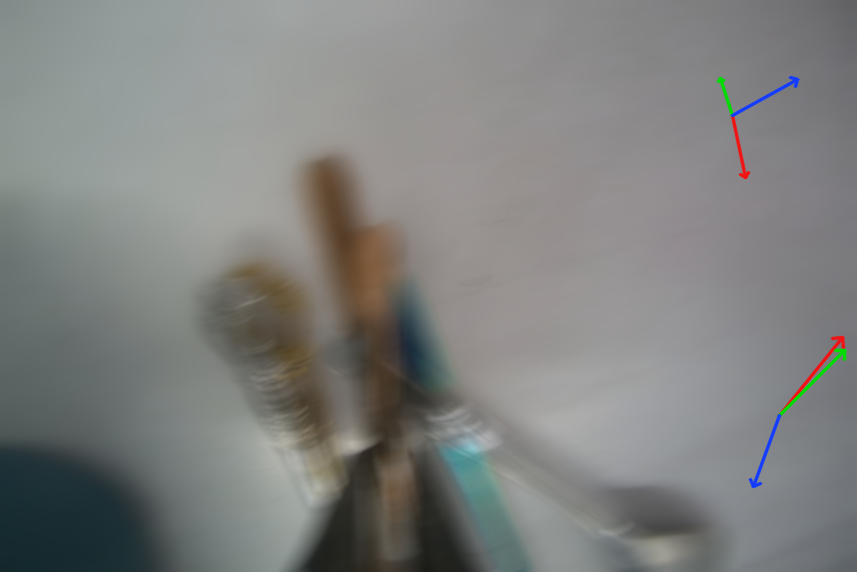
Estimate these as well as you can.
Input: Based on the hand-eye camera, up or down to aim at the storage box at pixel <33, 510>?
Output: Down
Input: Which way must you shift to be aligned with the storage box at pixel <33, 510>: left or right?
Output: Left
